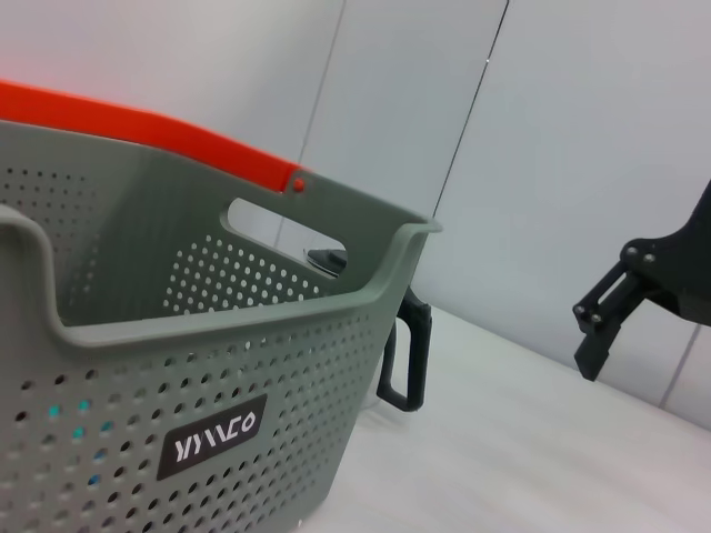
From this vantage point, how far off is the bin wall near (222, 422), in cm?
27.4 cm

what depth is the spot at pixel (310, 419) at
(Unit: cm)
34.5 cm

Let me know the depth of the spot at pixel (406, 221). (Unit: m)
0.417 m

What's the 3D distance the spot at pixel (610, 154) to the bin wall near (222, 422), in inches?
29.7 in

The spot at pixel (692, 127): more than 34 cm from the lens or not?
yes

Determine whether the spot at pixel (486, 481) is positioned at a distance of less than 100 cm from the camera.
yes

